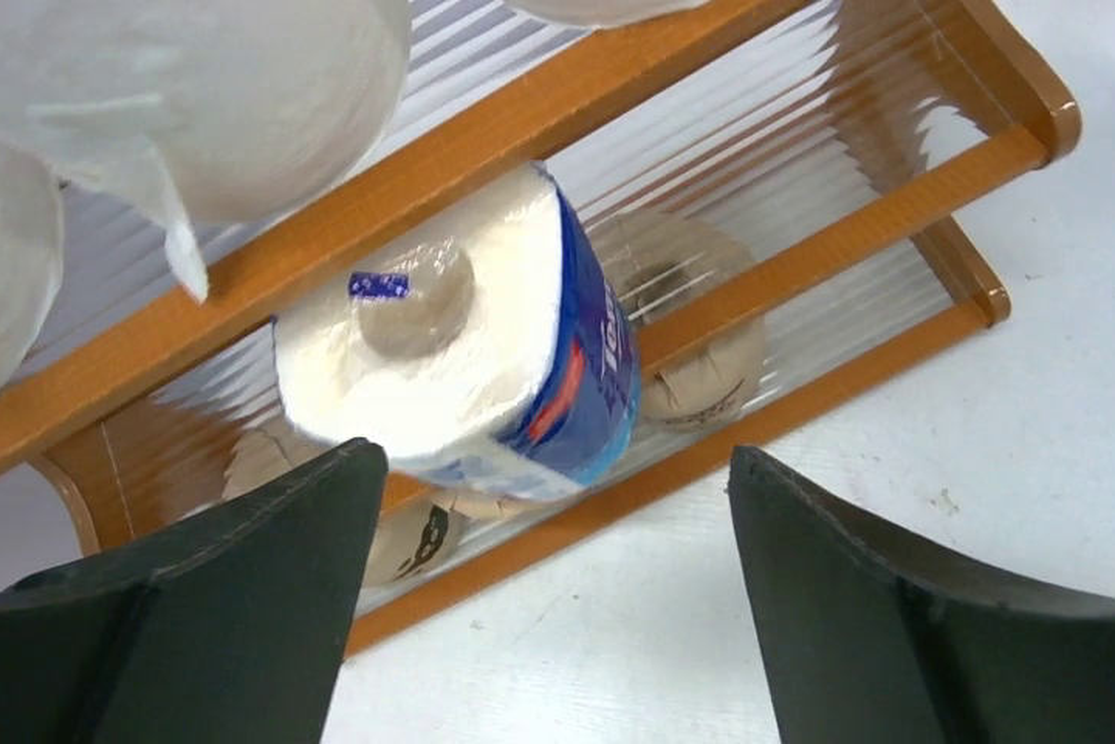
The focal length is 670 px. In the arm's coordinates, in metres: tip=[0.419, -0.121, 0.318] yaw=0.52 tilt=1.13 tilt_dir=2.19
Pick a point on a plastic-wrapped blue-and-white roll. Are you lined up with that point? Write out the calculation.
Plastic-wrapped blue-and-white roll: at (457, 357)
Going straight down, the gripper lands at: (666, 513)
Offset right in the image ≈ -0.038 m
Offset up in the image ≈ 0.034 m
Image right, in the arm's axes = (cos(yaw), sin(yaw)) = (cos(0.52), sin(0.52)) = (0.868, 0.497)
Image up, in the arm's axes = (-sin(yaw), cos(yaw)) = (-0.497, 0.868)
Move = offset right · image right + offset up · image up = -0.038 · (0.868, 0.497) + 0.034 · (-0.497, 0.868) = (-0.050, 0.011) m
Goal = tip + move = (0.419, -0.121) + (-0.050, 0.011) = (0.369, -0.110) m
Length of the move = √((-0.050)² + 0.011²) = 0.051 m
Lined up (within 0.02 m)? 0.051 ≥ 0.02, so no
